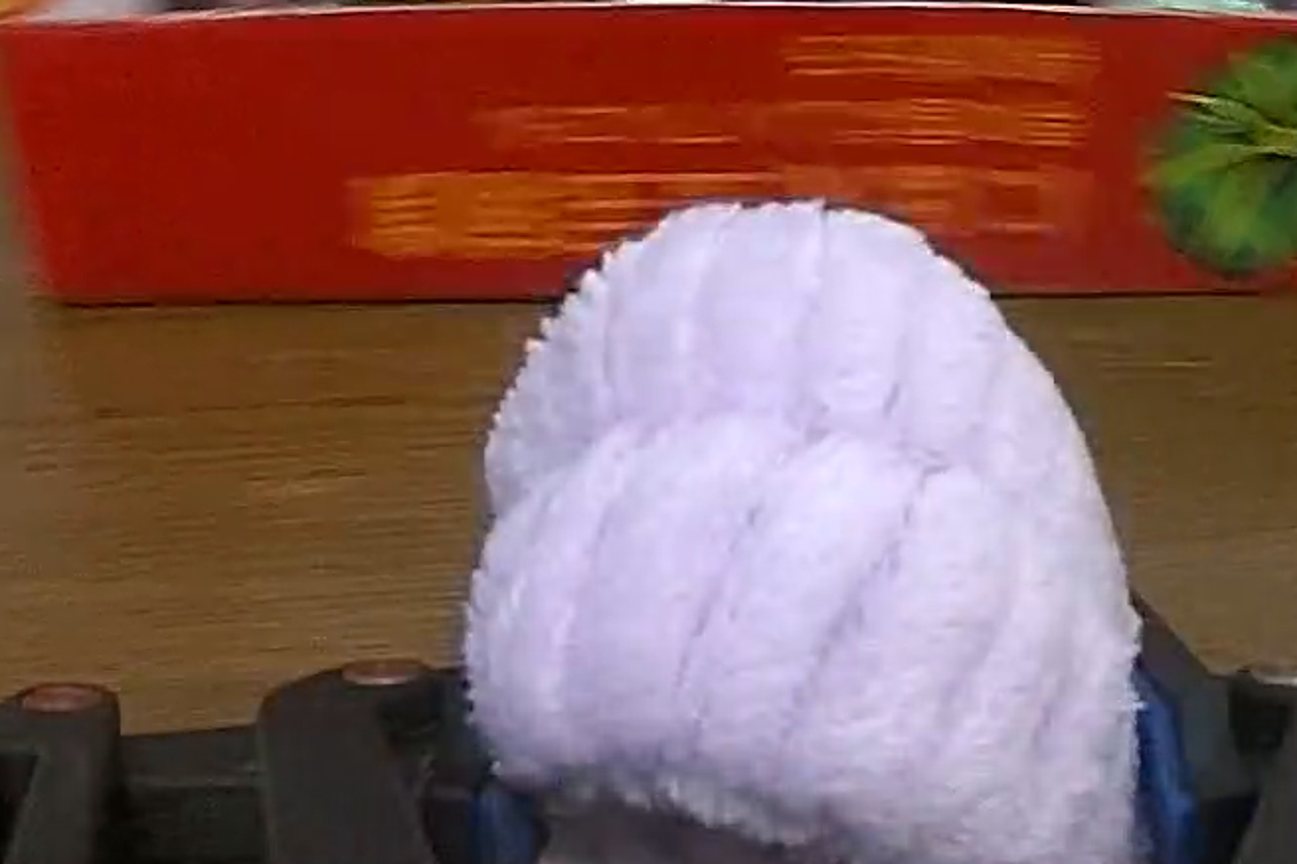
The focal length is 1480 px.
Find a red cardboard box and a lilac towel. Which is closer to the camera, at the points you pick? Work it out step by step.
Red cardboard box: pixel (293, 155), depth ~ 29.8 cm
Lilac towel: pixel (799, 627), depth ~ 9.9 cm
Depths: 9.9 < 29.8
Answer: lilac towel
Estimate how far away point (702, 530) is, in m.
0.103
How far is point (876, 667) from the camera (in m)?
0.098
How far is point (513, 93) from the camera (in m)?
0.296
